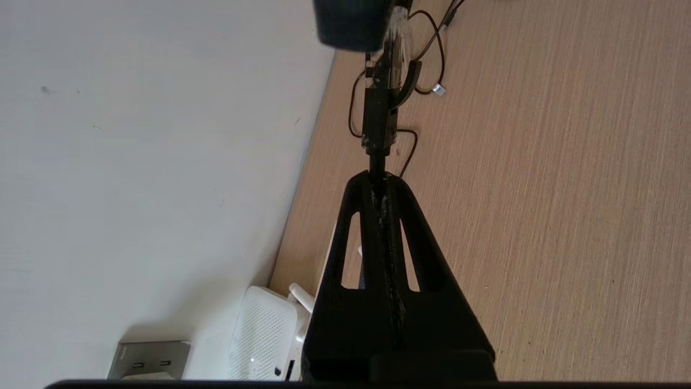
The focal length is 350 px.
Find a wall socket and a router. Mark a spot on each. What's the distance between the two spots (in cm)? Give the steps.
Wall socket: at (148, 357), depth ≈ 41.8 cm
Router: at (264, 334), depth ≈ 46.3 cm
Offset in the image plane ≈ 12.9 cm
Depth offset = 46.3 - 41.8 = 4.5 cm
Distance = √(offset in the image plane² + depth offset²) = √(12.9² + 4.5²) = 13.7 cm
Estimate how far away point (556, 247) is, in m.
0.312
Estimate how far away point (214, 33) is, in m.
0.446
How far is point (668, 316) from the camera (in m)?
0.255
